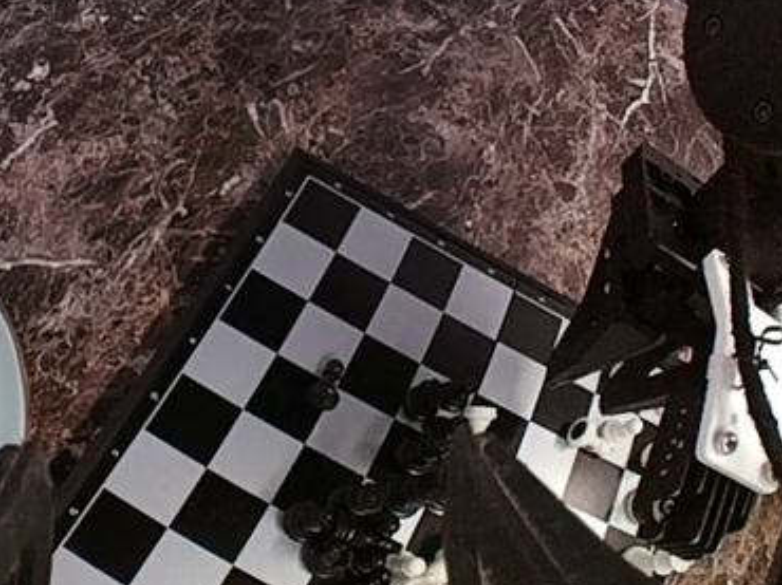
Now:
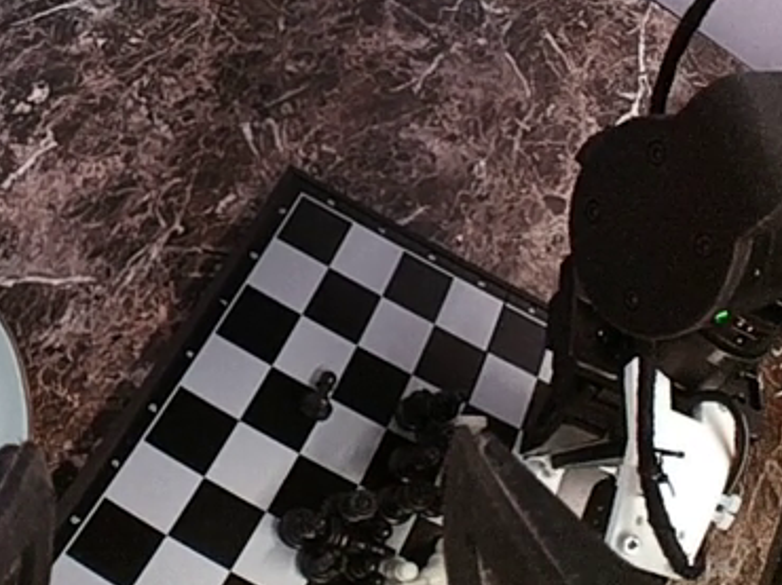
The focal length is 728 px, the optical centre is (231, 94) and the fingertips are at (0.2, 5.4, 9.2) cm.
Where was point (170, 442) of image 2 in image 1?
[171, 431]
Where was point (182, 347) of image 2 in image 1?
[185, 333]
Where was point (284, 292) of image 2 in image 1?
[289, 277]
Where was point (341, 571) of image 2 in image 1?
[347, 566]
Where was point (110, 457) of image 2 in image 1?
[110, 446]
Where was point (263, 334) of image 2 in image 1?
[268, 321]
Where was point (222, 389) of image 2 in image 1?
[226, 377]
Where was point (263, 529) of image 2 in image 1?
[266, 521]
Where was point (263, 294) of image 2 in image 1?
[268, 279]
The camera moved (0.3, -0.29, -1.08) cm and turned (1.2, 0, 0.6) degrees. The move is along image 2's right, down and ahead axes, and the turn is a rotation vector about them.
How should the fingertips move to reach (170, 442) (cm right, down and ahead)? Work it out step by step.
In image 1: (171, 431)
Lens distortion: too large to triangulate
Estimated depth ≈ 29.7 cm
Right of the camera ≈ -2.7 cm
Down from the camera ≈ 15.5 cm
From the fingertips = (right, down, depth) − fingertips = (-2.7, 15.5, 29.7) − (0.2, 5.4, 9.2) = (-2.9, 10.1, 20.5) cm
Is that point where the fingertips would close? no
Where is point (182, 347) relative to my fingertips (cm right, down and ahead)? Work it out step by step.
In image 1: (185, 333)
Lens distortion: small
Corrected for the turn = (185, 333) rotated by (-1.2, 0, -0.6) degrees = (187, 350)
Parallax in x = 187 − 182 = 5 px, too small to triangulate
Estimated depth ≈ 32.7 cm
Right of the camera ≈ -2.3 cm
Down from the camera ≈ 11.9 cm
From the fingertips = (right, down, depth) − fingertips = (-2.3, 11.9, 32.7) − (0.2, 5.4, 9.2) = (-2.5, 6.5, 23.5) cm
Is that point where the fingertips would close? no
